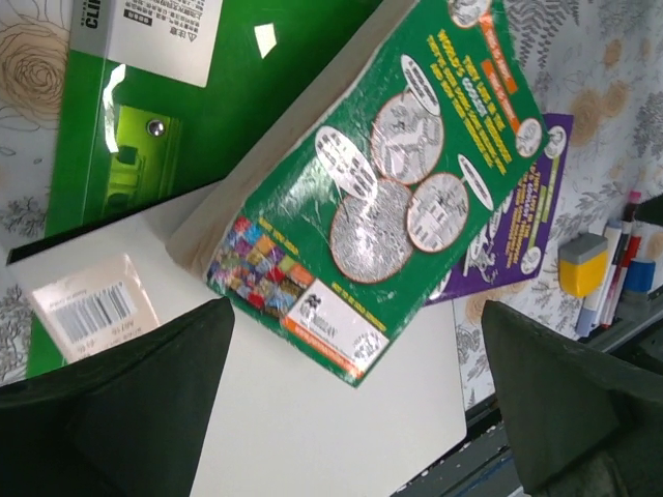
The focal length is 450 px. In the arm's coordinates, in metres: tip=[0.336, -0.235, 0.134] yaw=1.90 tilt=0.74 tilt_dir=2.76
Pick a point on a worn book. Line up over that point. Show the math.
Worn book: at (345, 214)
Spot straight below the gripper: (282, 252)
Gap right in the picture ≈ 0.033 m
Gap up in the picture ≈ 0.013 m
Picture right, in the arm's axes = (cos(yaw), sin(yaw)) = (cos(1.90), sin(1.90)) = (-0.323, 0.946)
Picture up, in the arm's axes = (-sin(yaw), cos(yaw)) = (-0.946, -0.323)
Move = gap right * picture right + gap up * picture up = 0.033 * (-0.323, 0.946) + 0.013 * (-0.946, -0.323) = (-0.023, 0.027) m
New position = tip + move = (0.336, -0.235) + (-0.023, 0.027) = (0.313, -0.208) m
Distance to move = sqrt((-0.023)^2 + 0.027^2) = 0.035 m
Already lined up (within 0.02 m)? 0.035 >= 0.02, so no
